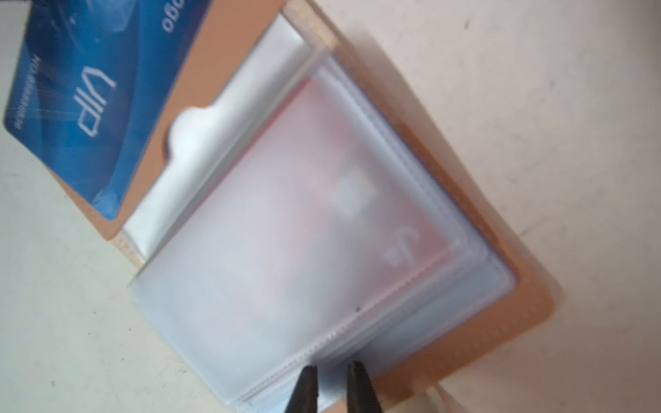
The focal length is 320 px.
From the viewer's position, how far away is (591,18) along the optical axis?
6.6 centimetres

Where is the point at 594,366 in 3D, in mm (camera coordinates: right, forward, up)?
(68, 81, -38)

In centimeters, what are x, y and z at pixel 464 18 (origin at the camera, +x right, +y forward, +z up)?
(3.1, 7.2, 4.1)

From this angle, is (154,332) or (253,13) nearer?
(253,13)

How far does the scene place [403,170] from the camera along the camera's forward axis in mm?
80

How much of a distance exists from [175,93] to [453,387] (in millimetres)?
117

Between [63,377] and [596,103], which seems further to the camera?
[63,377]

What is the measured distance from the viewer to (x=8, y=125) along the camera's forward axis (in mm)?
115

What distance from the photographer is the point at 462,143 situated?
0.258 ft

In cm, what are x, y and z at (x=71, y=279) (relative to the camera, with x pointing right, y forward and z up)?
(-11.2, 13.8, -2.9)

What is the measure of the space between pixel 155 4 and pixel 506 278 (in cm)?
11.9

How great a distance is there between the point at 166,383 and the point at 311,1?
0.145 meters

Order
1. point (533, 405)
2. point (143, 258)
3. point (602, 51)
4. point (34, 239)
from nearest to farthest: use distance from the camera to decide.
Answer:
point (602, 51), point (533, 405), point (143, 258), point (34, 239)

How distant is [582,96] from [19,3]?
18.2cm

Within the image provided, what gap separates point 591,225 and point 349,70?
0.226 feet

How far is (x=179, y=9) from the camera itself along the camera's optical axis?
89 mm

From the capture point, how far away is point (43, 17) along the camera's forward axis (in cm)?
10.0

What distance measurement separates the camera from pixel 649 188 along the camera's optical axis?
0.227 feet

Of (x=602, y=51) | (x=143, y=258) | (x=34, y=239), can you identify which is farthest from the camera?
(x=34, y=239)

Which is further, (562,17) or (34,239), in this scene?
(34,239)

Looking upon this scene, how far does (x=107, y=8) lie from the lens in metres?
0.094

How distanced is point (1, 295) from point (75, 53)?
0.435ft

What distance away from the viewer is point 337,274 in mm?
90
